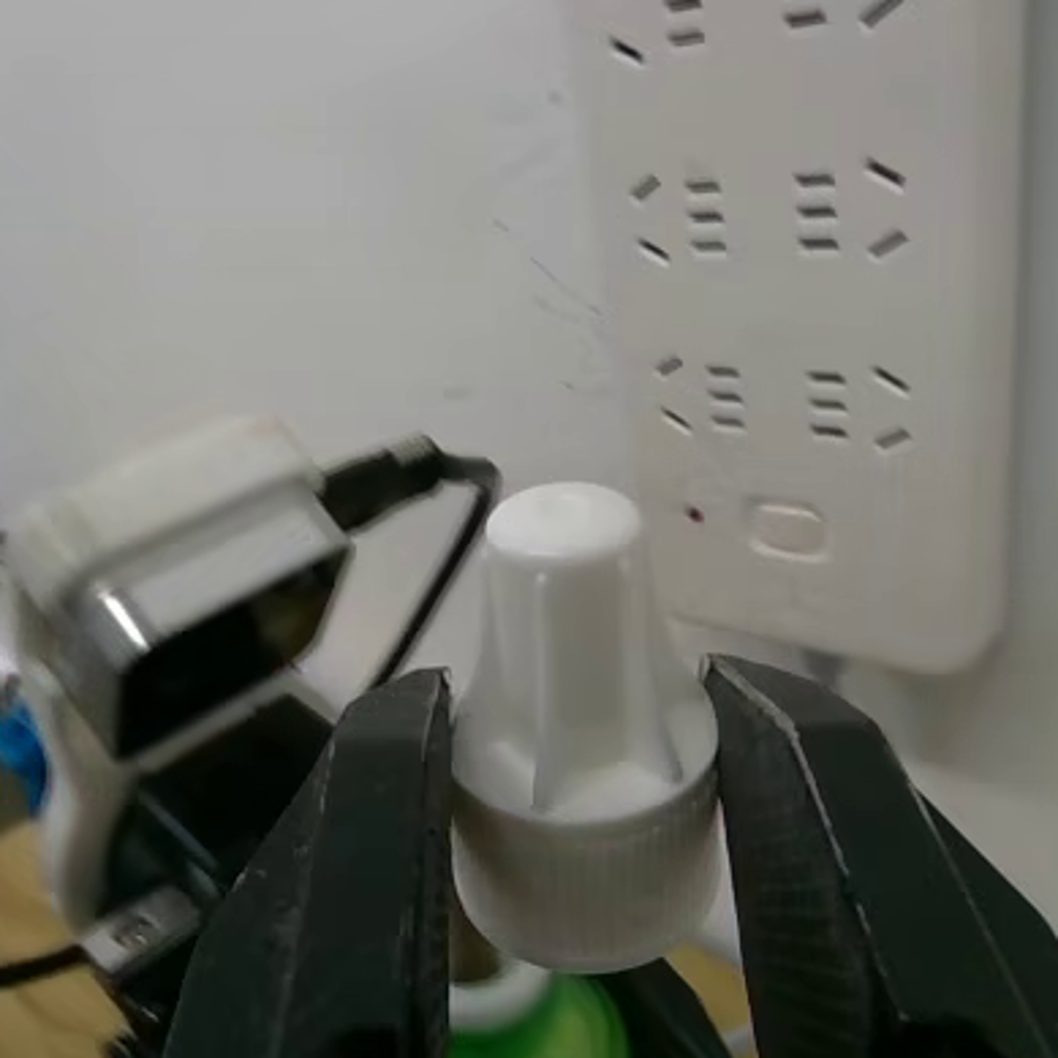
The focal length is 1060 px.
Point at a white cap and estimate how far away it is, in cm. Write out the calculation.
Pixel: (572, 713)
Endpoints: (591, 482), (591, 972)
Size in pixels = 972 − 482 = 490 px
Real size ≈ 4.6 cm
Depth = focal length × real size / size in pixels = 1060 × 4.6 / 490 = 10.0 cm
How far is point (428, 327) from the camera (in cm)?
35.5
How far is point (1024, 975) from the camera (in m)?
0.062
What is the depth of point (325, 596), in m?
0.167
